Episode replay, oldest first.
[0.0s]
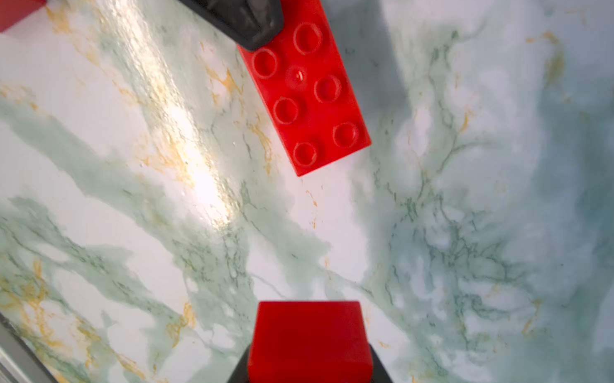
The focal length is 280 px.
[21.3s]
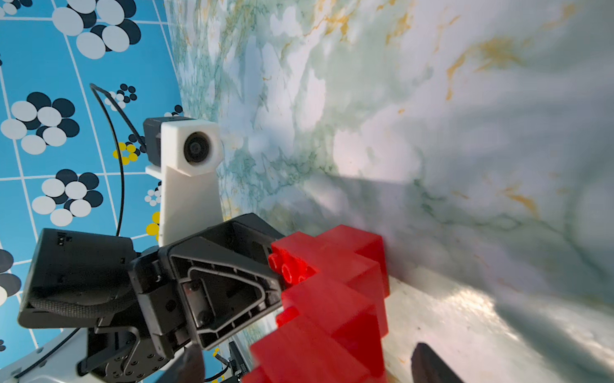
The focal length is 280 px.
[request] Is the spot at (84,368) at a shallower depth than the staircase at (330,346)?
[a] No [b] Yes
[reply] [a]
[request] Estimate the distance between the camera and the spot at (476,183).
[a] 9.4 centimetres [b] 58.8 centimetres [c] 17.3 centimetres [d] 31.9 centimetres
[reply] [a]
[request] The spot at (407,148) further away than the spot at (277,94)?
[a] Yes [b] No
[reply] [b]
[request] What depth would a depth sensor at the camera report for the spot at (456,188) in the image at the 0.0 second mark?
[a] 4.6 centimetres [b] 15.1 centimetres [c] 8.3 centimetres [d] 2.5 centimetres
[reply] [b]
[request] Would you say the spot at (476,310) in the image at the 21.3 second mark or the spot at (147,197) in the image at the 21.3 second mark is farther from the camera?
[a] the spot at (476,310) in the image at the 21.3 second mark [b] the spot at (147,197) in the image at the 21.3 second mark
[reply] [b]
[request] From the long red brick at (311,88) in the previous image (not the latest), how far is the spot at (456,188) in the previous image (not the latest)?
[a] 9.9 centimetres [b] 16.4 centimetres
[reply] [a]
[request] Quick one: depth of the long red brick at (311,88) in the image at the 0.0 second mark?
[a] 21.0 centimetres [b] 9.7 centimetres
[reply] [b]
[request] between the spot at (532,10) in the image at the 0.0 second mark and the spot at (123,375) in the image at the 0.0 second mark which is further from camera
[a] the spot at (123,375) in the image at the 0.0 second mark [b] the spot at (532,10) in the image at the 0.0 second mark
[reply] [a]
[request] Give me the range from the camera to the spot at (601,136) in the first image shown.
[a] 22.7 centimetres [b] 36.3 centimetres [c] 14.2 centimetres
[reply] [c]
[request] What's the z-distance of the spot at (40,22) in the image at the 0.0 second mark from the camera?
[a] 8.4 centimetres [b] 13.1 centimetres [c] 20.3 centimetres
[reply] [b]
